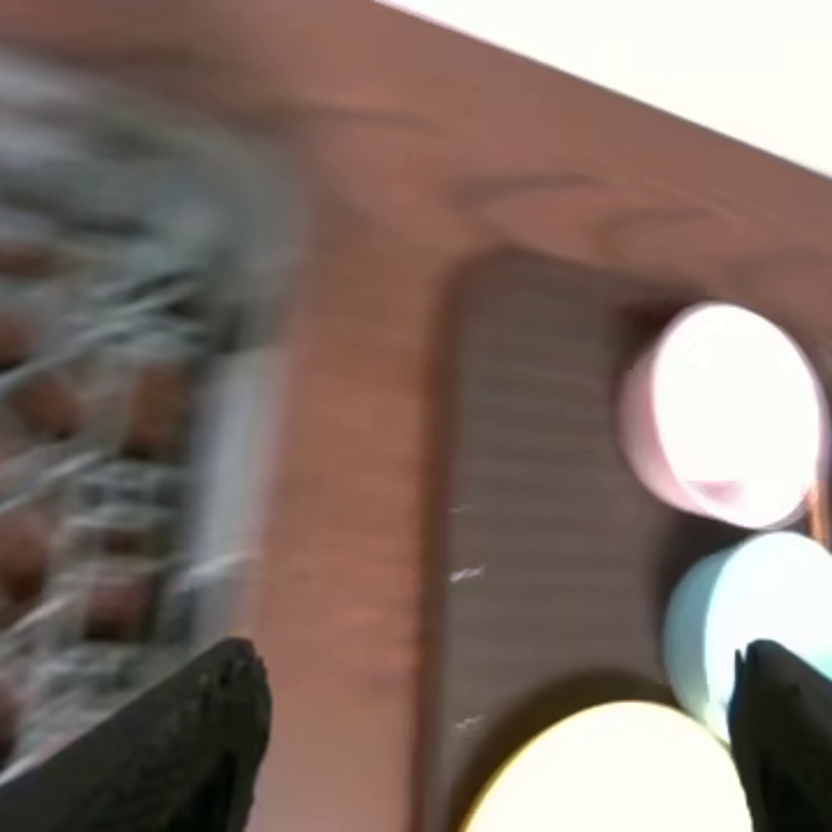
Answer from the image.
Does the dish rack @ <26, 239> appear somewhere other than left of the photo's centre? no
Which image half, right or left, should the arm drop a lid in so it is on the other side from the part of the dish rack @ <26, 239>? right
